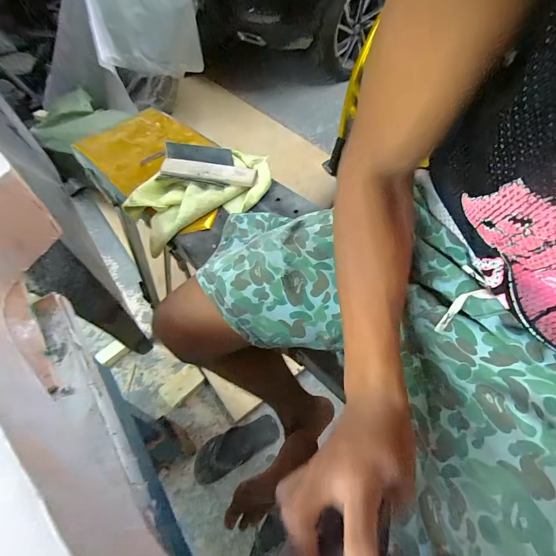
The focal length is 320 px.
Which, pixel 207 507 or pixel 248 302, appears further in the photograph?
pixel 207 507

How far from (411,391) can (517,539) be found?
0.144 meters

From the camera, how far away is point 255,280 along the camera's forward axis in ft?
1.322

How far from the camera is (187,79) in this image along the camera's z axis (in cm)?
212.2

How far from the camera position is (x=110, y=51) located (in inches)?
68.68

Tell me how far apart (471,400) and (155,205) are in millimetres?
591

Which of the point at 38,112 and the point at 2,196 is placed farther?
the point at 38,112

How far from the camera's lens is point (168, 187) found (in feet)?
2.199

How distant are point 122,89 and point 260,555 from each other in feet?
7.677

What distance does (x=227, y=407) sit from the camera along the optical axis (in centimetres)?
105.9

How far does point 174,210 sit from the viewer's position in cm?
62.1

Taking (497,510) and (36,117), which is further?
(36,117)

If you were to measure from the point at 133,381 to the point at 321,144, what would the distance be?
168.9 cm

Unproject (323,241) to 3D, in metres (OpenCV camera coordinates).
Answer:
(0.057, -0.046, 0.406)

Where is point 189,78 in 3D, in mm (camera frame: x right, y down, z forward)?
(-583, -1319, 2124)

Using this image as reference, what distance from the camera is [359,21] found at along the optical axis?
2.128 meters

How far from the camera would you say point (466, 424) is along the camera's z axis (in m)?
0.317

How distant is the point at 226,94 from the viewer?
221.7cm

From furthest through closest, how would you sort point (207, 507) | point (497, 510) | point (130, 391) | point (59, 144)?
point (59, 144)
point (130, 391)
point (207, 507)
point (497, 510)

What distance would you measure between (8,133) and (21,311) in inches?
46.83

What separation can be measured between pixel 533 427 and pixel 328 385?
0.769 ft

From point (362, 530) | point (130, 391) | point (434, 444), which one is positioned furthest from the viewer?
point (130, 391)

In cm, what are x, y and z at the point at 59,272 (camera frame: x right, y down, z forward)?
(-55.6, -1.4, 81.9)
